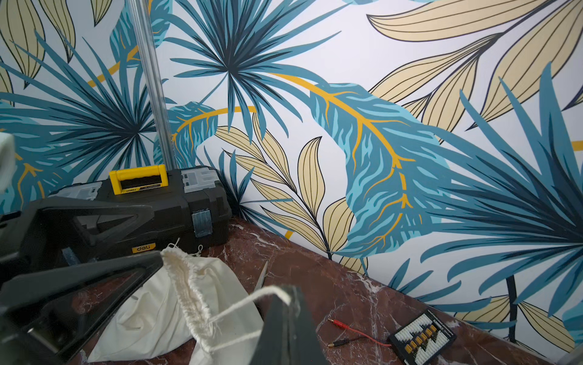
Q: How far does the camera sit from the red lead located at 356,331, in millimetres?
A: 466
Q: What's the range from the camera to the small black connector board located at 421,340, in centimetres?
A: 44.1
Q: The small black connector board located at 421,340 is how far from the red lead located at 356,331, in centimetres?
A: 13.3
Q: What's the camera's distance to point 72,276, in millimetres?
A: 131
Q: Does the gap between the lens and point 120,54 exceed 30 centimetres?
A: Yep.
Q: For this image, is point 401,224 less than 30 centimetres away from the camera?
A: Nope.
